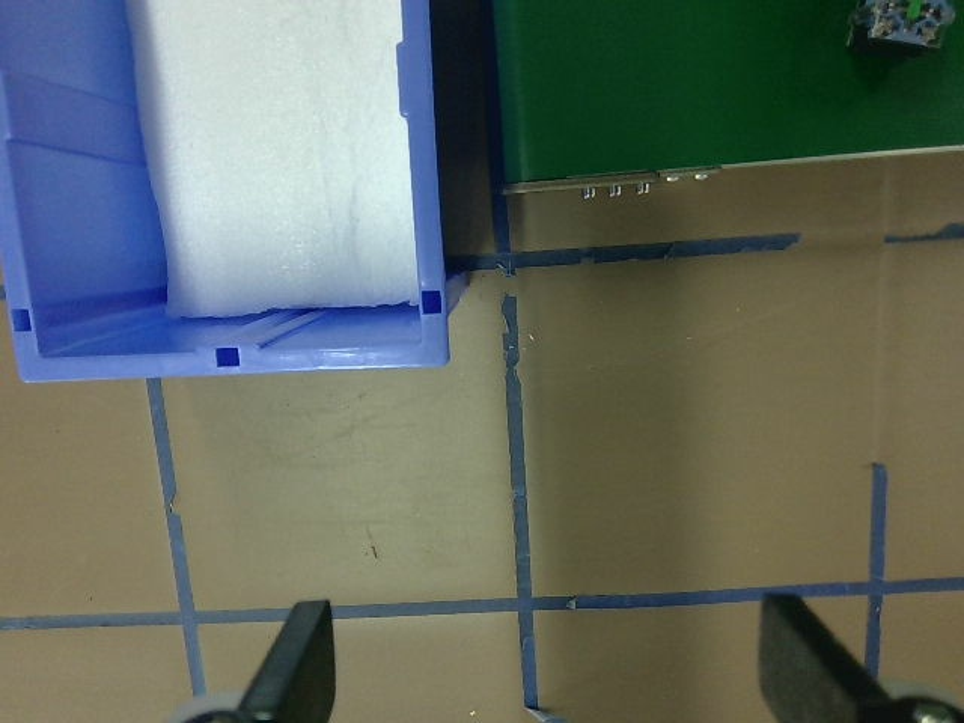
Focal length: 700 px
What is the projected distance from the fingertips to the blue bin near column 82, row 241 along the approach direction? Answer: 20.5 cm.
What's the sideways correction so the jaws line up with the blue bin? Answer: Left 22.0 cm.
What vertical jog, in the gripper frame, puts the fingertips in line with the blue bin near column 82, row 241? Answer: Up 9.7 cm.
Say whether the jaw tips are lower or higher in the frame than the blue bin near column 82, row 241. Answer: Lower.
